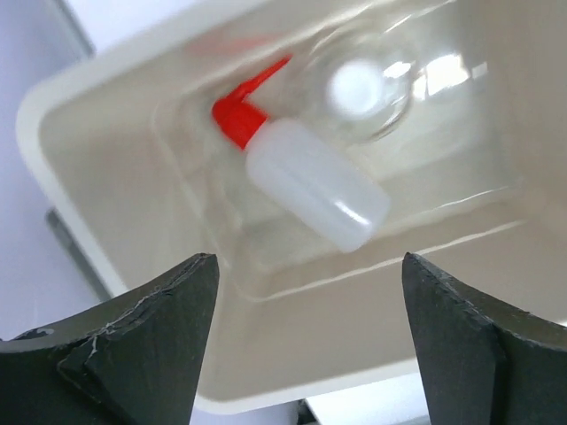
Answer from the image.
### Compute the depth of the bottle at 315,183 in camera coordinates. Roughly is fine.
30 cm.

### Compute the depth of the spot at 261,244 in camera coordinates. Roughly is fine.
35 cm.

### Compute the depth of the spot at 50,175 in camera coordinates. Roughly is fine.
20 cm.

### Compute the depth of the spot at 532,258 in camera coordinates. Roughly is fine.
24 cm.

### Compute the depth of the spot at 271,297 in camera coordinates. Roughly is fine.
33 cm.

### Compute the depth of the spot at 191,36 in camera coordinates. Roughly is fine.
17 cm.

